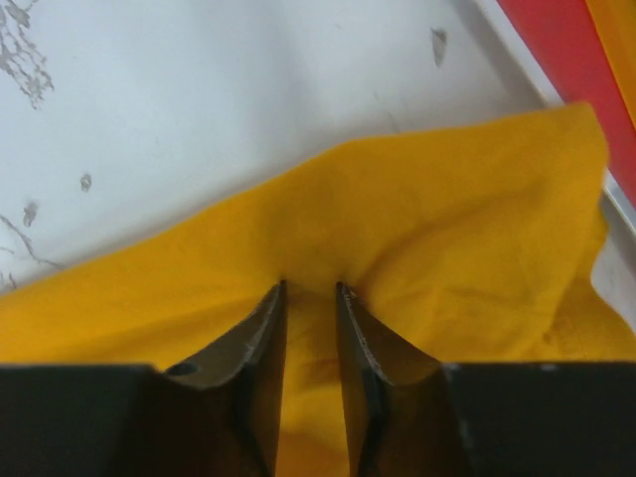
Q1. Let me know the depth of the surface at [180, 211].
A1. approximately 0.151 m

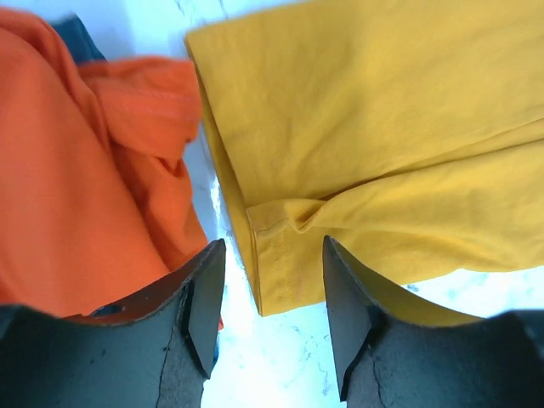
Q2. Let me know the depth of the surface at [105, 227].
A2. approximately 0.156 m

